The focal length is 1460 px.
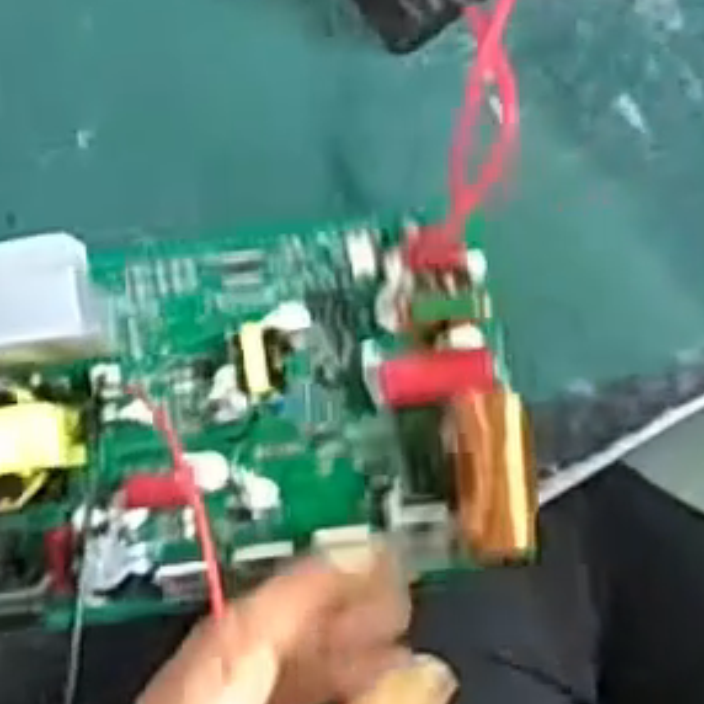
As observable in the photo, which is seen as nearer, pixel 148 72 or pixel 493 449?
pixel 493 449

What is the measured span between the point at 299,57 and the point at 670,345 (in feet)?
0.41

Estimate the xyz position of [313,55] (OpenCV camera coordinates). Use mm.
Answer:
(-10, -80, 392)

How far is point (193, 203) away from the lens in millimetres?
392

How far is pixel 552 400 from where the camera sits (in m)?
0.38

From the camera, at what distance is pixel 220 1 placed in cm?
39.4

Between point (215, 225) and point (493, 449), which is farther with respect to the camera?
point (215, 225)

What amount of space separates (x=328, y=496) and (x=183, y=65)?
0.404 feet

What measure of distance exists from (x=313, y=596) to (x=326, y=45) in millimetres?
150

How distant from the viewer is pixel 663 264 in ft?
1.27

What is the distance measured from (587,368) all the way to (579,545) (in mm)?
171

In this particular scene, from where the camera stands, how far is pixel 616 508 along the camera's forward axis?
55.2 centimetres

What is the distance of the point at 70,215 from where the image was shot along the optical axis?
1.276 ft

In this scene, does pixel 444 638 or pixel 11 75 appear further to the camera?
pixel 444 638

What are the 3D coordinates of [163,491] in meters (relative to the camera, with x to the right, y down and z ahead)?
(-0.048, 0.036, 0.371)

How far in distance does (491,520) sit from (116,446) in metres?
0.10

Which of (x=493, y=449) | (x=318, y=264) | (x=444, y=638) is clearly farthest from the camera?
(x=444, y=638)

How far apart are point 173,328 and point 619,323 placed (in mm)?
116

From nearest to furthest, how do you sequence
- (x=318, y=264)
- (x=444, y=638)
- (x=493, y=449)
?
(x=493, y=449) → (x=318, y=264) → (x=444, y=638)

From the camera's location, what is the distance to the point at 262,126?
1.288ft

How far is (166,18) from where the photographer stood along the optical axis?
1.292 ft

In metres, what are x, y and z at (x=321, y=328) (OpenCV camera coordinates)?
(-0.008, -0.006, 0.378)

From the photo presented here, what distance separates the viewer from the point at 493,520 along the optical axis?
34.7 cm
